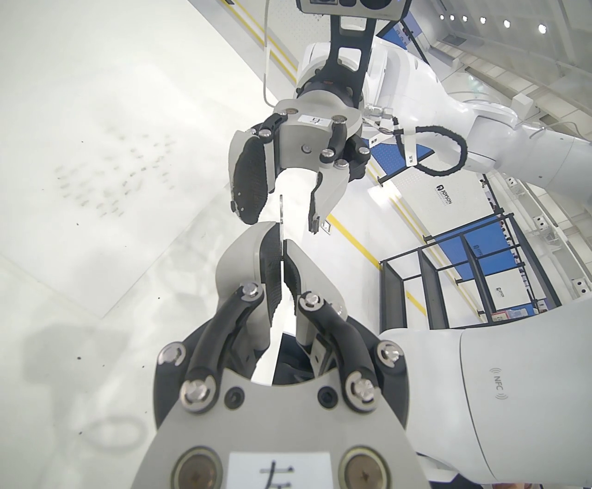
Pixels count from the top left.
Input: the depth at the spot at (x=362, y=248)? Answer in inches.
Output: 93.8 in or so.
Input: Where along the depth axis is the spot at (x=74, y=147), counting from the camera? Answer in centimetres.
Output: Depth: 20.0 cm.
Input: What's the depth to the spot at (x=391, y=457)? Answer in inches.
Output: 2.0 in from the camera.
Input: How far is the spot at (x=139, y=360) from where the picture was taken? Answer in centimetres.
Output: The spot at (x=139, y=360) sits about 18.7 cm away.
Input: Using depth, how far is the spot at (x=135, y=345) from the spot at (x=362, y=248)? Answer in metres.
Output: The distance is about 2.387 m.
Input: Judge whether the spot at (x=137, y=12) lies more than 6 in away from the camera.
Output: yes
